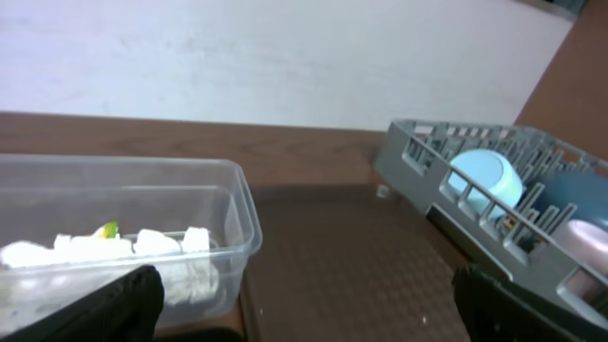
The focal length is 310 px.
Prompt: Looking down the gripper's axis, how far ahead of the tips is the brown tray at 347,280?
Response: Something like 7.6 in.

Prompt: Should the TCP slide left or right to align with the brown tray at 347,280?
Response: Going by the photo, right.

